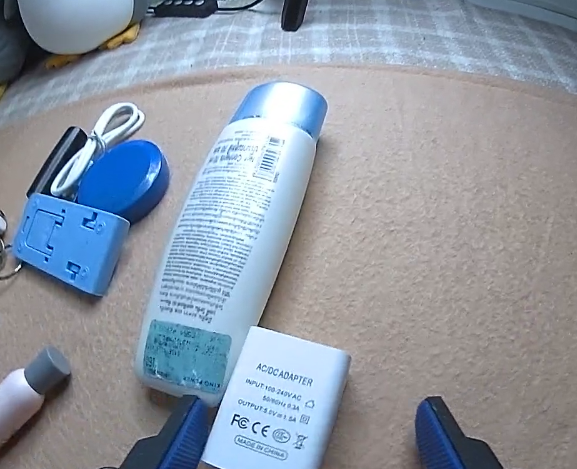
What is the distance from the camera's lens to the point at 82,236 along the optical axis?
0.163 meters

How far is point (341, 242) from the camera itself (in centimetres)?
16.0

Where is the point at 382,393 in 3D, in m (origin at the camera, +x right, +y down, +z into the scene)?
(0.033, 0.055, 0.125)

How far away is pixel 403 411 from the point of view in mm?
121

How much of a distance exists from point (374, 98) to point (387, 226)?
0.295 feet

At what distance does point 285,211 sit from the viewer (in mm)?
148

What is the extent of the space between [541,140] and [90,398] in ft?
0.866

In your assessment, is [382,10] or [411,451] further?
[382,10]

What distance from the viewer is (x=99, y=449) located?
12.3cm

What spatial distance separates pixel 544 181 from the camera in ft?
0.558

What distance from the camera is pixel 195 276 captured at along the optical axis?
0.433ft

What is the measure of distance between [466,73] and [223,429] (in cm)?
24.5

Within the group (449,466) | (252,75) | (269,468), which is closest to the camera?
(449,466)

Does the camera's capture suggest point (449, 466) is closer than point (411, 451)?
Yes

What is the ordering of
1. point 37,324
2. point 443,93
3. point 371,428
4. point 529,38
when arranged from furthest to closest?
point 529,38
point 443,93
point 37,324
point 371,428

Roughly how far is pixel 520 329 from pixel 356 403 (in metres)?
0.073

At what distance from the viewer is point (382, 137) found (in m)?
0.192

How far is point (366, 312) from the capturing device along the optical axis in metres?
0.143

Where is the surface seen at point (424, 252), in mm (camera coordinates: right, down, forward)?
(56, 6, 154)

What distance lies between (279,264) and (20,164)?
217 mm

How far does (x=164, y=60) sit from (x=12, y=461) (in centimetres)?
27.7

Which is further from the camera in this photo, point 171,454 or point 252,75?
point 252,75

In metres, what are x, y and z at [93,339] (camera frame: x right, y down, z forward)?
(-0.086, 0.042, 0.149)
